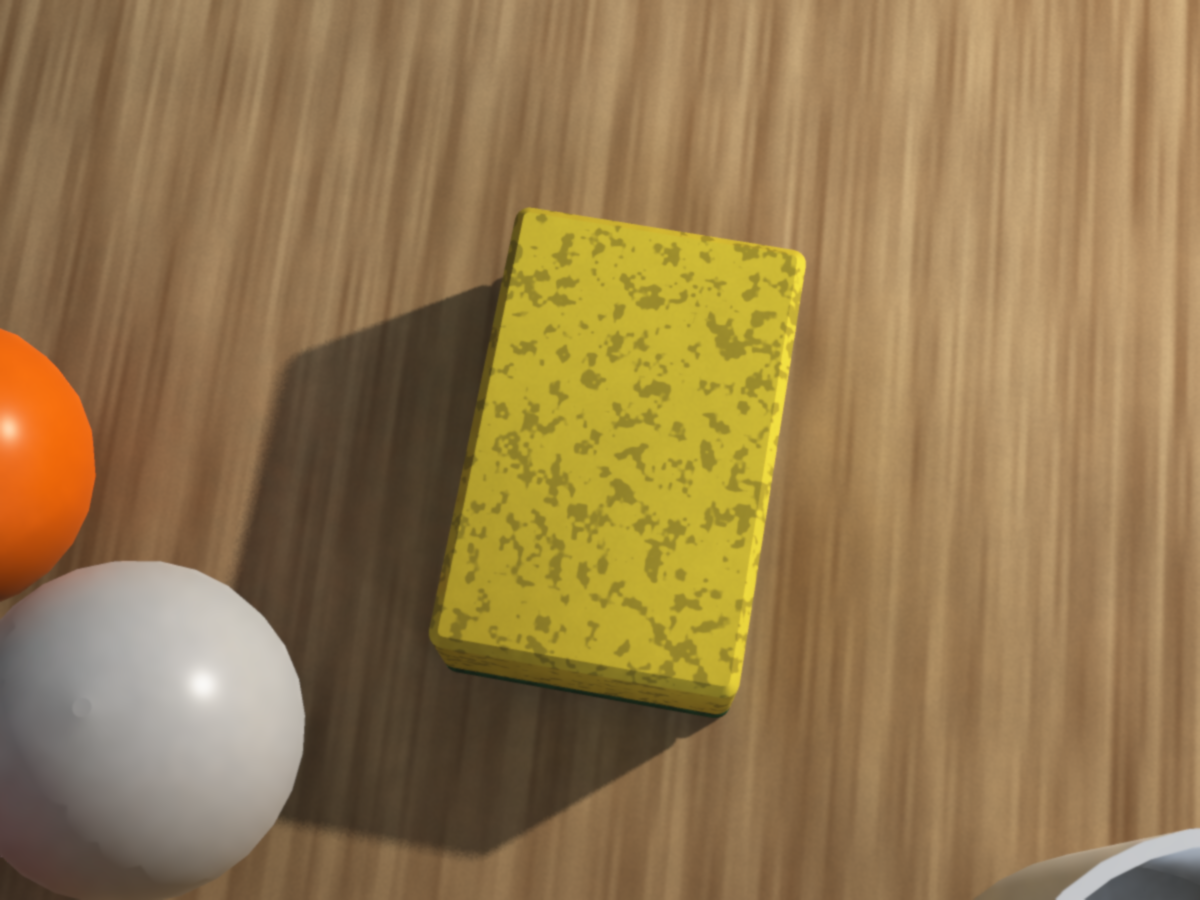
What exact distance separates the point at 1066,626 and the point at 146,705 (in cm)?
19.5

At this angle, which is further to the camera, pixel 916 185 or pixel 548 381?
pixel 916 185

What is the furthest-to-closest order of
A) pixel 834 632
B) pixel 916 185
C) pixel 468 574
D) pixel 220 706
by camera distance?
pixel 916 185, pixel 834 632, pixel 468 574, pixel 220 706

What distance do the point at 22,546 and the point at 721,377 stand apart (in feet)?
0.48

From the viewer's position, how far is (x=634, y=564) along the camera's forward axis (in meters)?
0.35

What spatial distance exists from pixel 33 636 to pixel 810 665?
0.16m

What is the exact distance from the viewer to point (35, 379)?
0.35 meters

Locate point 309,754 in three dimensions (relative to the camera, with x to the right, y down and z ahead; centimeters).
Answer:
(-6.2, 6.5, 37.4)

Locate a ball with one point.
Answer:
[141, 731]

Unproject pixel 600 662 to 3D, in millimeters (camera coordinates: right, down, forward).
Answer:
(0, 42, 344)

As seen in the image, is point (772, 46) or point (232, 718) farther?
point (772, 46)

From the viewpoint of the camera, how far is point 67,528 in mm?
359

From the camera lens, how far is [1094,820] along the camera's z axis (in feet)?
1.21

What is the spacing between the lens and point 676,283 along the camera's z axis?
36.5 centimetres

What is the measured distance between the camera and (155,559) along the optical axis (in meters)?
0.39

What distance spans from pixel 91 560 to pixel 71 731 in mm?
83

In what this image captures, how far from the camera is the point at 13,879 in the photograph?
0.37 meters

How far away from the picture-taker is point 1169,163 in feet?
1.34
